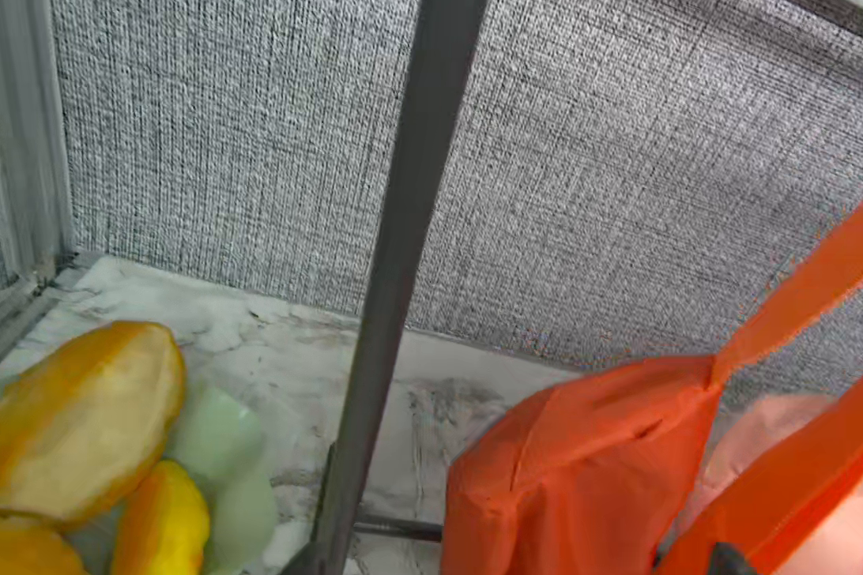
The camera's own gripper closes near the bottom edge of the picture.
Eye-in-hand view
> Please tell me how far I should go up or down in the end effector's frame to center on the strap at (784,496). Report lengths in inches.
down: 4.3 in
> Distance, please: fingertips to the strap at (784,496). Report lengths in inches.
approx 7.9 in
